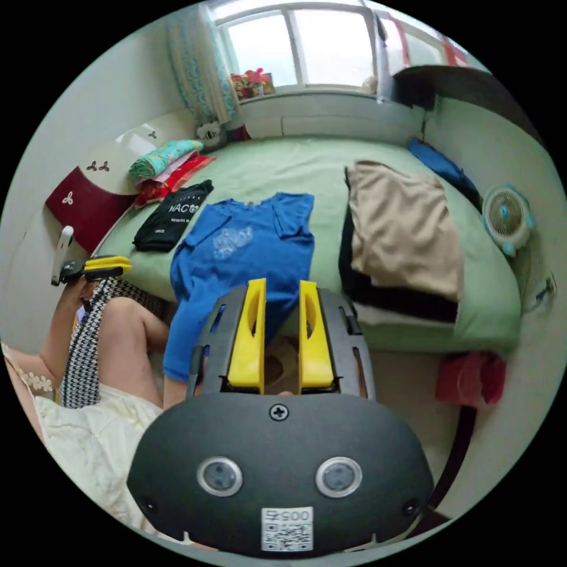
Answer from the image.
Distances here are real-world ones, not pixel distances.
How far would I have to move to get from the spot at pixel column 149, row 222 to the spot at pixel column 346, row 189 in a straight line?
89 cm

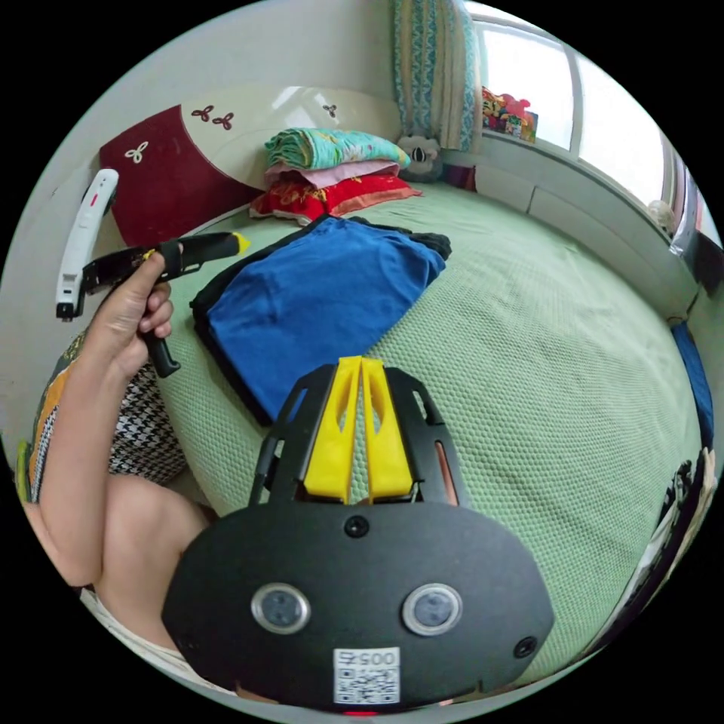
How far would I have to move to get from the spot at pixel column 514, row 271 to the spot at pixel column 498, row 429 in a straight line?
42 cm

